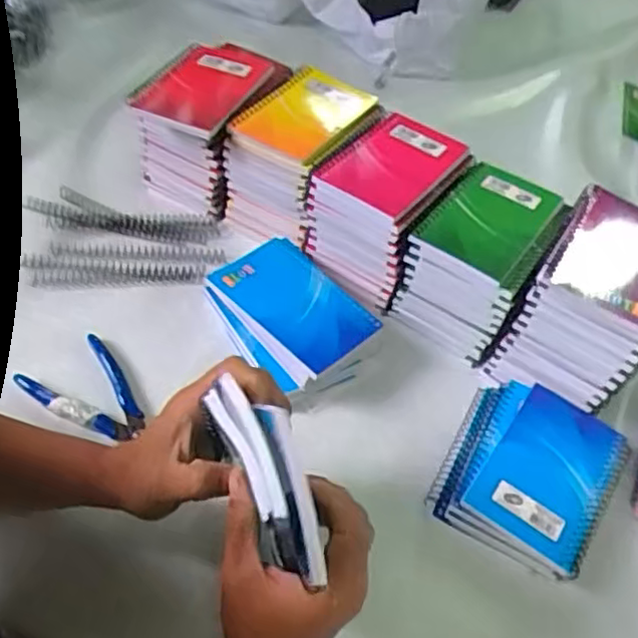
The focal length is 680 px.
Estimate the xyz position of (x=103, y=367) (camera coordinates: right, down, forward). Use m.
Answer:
(-0.173, 0.039, 0.543)

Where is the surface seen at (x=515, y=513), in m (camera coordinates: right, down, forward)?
(0.136, 0.135, 0.469)

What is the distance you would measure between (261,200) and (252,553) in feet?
1.135

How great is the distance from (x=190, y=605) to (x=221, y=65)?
1.528 feet

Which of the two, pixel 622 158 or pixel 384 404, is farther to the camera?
pixel 622 158

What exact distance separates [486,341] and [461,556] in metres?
0.172

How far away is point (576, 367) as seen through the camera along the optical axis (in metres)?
0.519

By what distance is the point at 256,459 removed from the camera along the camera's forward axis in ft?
1.087

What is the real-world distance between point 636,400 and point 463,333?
166mm

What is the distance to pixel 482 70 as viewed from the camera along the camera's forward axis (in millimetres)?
874

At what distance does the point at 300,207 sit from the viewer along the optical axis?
58.5 centimetres

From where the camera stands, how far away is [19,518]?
0.443m

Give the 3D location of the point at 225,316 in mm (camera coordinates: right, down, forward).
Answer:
(-79, -2, 569)

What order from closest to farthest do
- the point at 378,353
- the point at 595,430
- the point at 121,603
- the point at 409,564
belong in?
the point at 121,603 < the point at 409,564 < the point at 595,430 < the point at 378,353

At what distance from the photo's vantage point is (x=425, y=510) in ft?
1.631

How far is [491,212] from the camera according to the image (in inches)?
22.25

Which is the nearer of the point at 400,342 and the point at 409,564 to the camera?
the point at 409,564

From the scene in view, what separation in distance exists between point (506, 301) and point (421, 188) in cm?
11.6

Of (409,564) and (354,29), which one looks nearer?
(409,564)

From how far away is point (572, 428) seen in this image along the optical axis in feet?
1.717

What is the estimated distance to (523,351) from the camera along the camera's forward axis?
54.1cm

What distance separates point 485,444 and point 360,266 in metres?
0.184

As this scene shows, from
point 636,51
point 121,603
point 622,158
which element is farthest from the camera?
point 636,51
